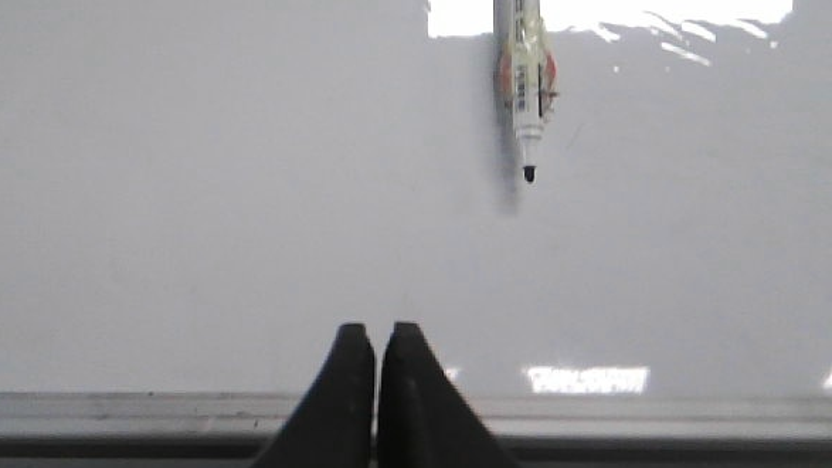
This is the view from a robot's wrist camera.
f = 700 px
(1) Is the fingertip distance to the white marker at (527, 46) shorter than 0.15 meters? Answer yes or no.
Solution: No.
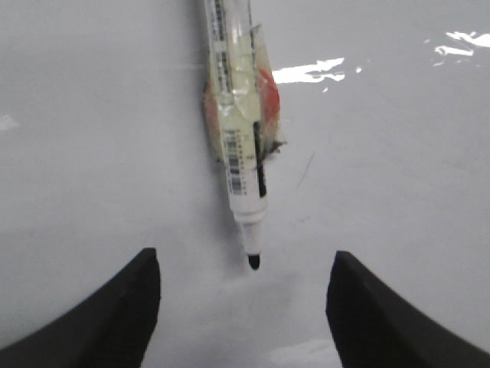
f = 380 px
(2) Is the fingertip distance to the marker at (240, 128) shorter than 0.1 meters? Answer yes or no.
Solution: Yes.
